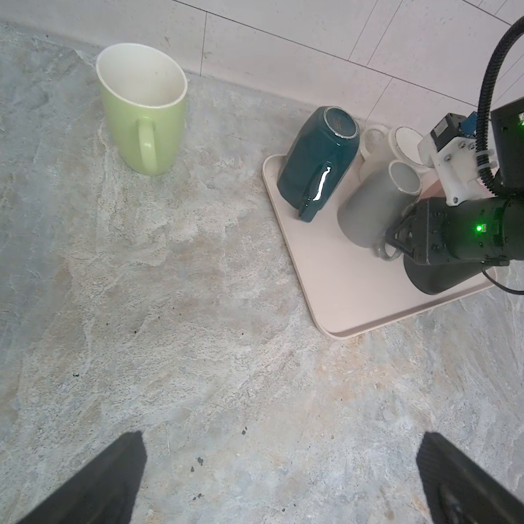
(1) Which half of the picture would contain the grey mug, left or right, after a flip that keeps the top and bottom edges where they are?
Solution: left
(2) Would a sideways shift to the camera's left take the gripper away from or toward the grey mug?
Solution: away from
